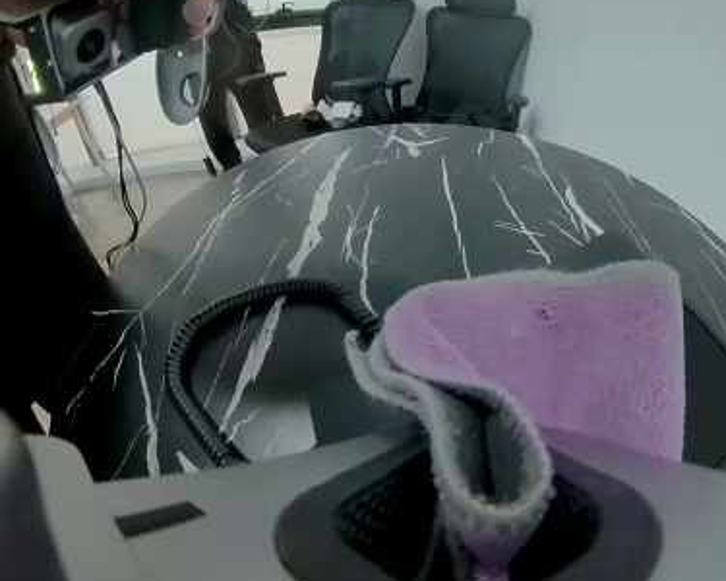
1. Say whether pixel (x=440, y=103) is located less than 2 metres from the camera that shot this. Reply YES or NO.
YES
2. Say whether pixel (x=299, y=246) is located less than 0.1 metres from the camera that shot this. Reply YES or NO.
NO
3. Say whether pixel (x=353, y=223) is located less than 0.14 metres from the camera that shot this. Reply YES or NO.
NO
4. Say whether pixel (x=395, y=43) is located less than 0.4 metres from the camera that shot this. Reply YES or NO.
NO
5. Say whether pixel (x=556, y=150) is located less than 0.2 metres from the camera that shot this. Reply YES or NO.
NO
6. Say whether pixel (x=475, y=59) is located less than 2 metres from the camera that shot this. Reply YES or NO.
YES
